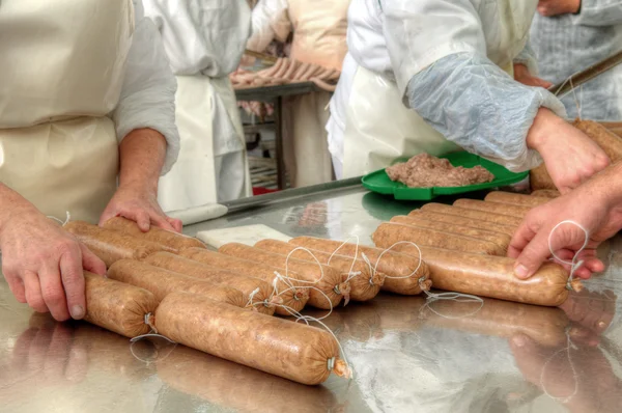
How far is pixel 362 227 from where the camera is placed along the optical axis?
2557 mm

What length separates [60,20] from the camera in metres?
2.07

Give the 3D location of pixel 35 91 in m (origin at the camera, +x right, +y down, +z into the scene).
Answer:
(-0.78, -0.32, 2.13)

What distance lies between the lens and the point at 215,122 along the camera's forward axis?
490cm

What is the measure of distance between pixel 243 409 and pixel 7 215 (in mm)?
857

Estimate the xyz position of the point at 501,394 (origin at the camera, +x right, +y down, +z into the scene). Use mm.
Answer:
(358, 354, 1415)

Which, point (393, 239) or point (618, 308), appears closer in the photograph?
point (618, 308)

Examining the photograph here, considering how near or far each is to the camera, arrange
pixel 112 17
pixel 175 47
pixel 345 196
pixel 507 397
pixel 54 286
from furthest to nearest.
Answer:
pixel 175 47 → pixel 345 196 → pixel 112 17 → pixel 54 286 → pixel 507 397

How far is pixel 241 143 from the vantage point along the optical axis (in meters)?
5.04

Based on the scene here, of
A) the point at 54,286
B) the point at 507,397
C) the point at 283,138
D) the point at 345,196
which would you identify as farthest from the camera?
the point at 283,138

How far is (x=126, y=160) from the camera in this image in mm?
2500

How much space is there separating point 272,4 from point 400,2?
4571mm

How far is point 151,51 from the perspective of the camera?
2658 millimetres

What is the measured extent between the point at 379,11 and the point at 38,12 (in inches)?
54.6

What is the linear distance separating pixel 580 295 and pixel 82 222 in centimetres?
142

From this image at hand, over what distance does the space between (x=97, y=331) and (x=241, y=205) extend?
1.13 meters

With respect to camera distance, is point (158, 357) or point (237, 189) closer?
point (158, 357)

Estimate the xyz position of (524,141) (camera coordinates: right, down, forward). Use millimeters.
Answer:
(674, -205, 2381)

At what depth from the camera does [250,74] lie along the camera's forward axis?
6188mm

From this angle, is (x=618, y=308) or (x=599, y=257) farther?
(x=599, y=257)

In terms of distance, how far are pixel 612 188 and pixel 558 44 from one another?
326 centimetres

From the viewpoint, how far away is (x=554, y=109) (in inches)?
95.7

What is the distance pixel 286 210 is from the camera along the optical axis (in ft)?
9.29
